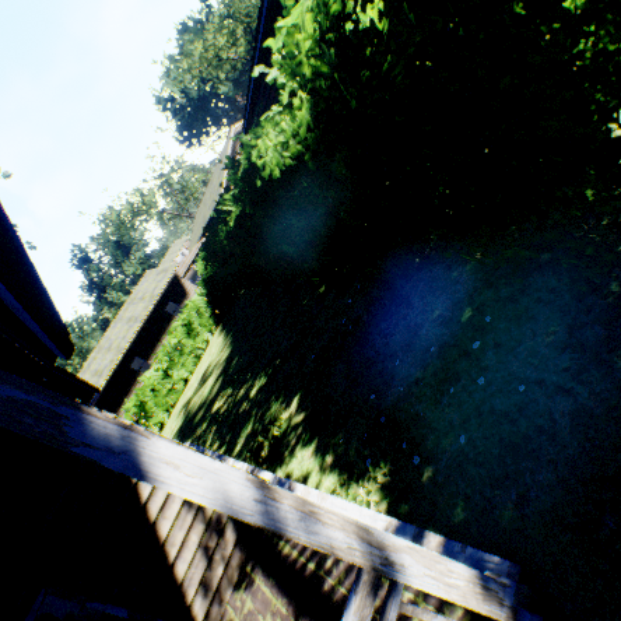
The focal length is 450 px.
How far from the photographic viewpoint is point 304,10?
2.27 metres

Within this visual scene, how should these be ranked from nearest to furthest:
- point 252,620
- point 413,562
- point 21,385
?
point 21,385 < point 413,562 < point 252,620

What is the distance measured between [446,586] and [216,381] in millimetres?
16643

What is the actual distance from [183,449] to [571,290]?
325cm

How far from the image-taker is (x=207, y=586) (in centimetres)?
676

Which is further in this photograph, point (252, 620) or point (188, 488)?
point (252, 620)

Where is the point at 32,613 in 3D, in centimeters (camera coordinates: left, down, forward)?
(326, 355, 603)

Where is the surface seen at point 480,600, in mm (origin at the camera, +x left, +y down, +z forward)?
(-981, 1641, 2674)

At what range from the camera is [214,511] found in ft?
22.9

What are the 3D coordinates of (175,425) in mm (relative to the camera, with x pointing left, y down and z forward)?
(6355, 5392, 22768)

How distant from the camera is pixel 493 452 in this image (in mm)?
3677

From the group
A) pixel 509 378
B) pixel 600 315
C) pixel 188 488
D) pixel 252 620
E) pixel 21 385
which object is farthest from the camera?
pixel 252 620

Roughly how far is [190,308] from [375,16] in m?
26.5

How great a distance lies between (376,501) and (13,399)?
3.73 m

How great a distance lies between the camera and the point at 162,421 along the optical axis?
26.7m

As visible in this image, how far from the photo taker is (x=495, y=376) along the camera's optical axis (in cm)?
403

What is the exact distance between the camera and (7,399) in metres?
2.04

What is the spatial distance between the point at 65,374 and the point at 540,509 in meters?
14.0

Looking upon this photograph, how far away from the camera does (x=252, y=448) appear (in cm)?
962

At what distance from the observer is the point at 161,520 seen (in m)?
6.70

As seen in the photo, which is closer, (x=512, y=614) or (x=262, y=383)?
(x=512, y=614)

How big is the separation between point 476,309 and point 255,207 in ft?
11.5

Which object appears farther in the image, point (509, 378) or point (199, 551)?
point (199, 551)
